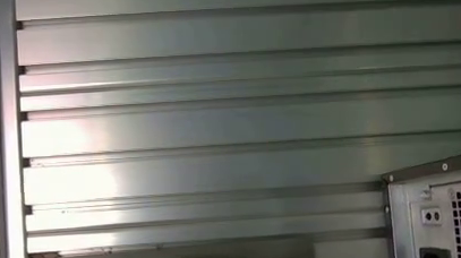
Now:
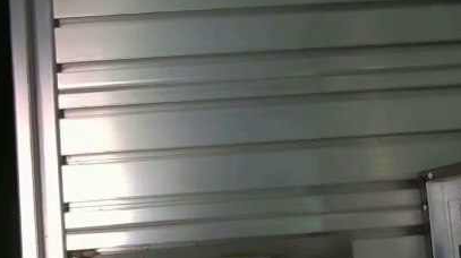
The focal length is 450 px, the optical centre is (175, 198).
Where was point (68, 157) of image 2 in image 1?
[31, 160]
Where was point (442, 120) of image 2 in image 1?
[406, 122]
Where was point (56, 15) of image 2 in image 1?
[18, 17]
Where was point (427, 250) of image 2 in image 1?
[390, 253]
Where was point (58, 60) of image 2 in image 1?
[20, 62]
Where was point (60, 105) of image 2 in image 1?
[22, 108]
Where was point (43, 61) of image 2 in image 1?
[6, 63]
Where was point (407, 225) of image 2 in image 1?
[370, 228]
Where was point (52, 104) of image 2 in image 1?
[14, 107]
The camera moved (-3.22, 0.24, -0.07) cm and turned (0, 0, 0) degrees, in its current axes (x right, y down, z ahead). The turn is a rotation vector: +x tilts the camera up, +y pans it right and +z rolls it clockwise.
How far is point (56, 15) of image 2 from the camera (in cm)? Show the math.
Same point in image 1: (18, 17)
Lens distortion: small
Without the rotation = (18, 17) rotated by (0, 0, 0) degrees = (18, 17)
Parallax in x = 18 - 56 = -38 px
Pixels from centre = 18 - 175 = -157 px
Depth = (focal length × move right - pixels from centre × move ahead) / parallax = (450 × (-3.22) - (-157) × (-0.07)) / (-38) = (-1449 - 10.99) / (-38) = -1459.99 / (-38) = 38.4 cm
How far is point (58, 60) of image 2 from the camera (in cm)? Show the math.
Same point in image 1: (20, 62)
Lens distortion: small
Without the rotation = (20, 62) rotated by (0, 0, 0) degrees = (20, 62)
Parallax in x = 20 - 58 = -38 px
Pixels from centre = 20 - 175 = -155 px
Depth = (focal length × move right - pixels from centre × move ahead) / parallax = (450 × (-3.22) - (-155) × (-0.07)) / (-38) = (-1449 - 10.85) / (-38) = -1459.85 / (-38) = 38.4 cm
